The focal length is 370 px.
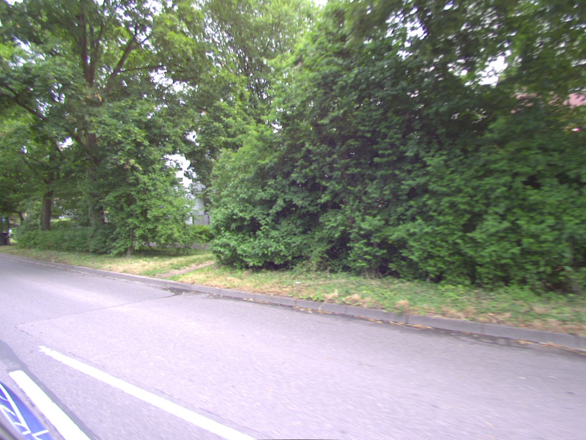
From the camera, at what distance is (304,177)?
7.98 meters

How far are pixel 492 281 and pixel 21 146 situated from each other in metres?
20.5

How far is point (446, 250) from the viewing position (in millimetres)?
6169

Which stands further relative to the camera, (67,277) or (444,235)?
(67,277)

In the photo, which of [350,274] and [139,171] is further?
[139,171]

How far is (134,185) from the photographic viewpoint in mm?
12667

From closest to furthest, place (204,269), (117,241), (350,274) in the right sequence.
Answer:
(350,274), (204,269), (117,241)

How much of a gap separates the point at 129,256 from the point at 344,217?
9.18 m

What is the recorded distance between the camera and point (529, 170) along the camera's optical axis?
5.30m

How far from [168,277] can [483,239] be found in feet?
26.1

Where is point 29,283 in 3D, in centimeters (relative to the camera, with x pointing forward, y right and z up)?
(1042, -738, -172)

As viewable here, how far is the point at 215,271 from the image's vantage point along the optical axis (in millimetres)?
9887

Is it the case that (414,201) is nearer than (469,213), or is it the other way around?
(469,213)

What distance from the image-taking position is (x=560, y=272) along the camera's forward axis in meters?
5.55

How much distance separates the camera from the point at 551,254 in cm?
552

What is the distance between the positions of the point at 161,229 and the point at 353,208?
22.5ft

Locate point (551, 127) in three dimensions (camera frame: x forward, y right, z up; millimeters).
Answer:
(5347, 3841, 1340)

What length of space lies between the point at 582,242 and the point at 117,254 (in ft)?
43.7

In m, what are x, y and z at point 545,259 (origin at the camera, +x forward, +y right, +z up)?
(5.44, 3.81, -0.58)

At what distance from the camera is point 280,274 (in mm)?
8558

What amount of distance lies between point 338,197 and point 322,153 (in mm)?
1138

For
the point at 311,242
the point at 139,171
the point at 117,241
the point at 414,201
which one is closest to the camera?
the point at 414,201

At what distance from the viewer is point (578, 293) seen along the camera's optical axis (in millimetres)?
5547
